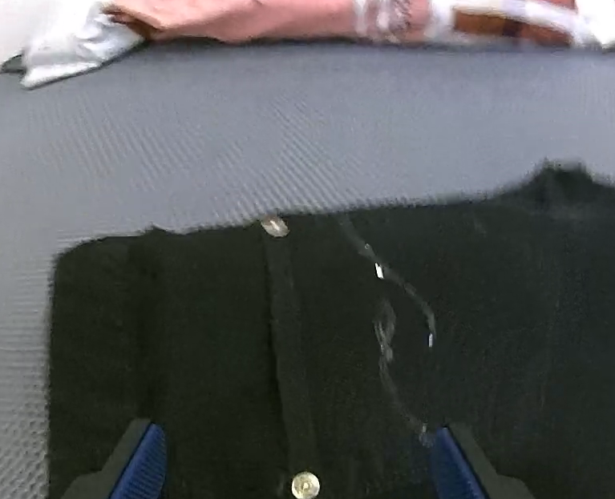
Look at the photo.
1. Who's farther from the camera here, the spot at pixel column 163, row 331 or the spot at pixel column 84, row 93?
spot at pixel column 84, row 93
2. Who's farther from the camera here, the spot at pixel column 491, row 79 or the spot at pixel column 212, row 463?
spot at pixel column 491, row 79
3. Who's farther from the camera here, the spot at pixel column 26, row 299 or the spot at pixel column 515, row 179?
spot at pixel column 515, row 179
4. What distance is the spot at pixel column 552, row 102 from the camera at (centimetres)? Roughly is fine. Leave out the unit.
41
5. Find the distance between the spot at pixel column 26, row 299 and the spot at pixel column 212, row 463. Give it in centimetres. Roughly is fine. Leave out the unit.
17
